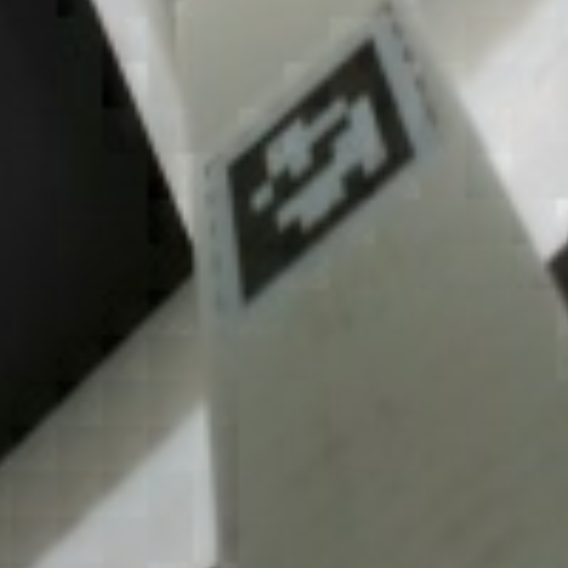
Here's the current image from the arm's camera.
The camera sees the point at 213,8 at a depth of 13.9cm.
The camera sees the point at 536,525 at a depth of 6.6cm.
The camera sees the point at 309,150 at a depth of 10.5cm.
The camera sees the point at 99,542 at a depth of 17.6cm.
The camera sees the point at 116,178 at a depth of 18.4cm.
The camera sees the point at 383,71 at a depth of 10.7cm.
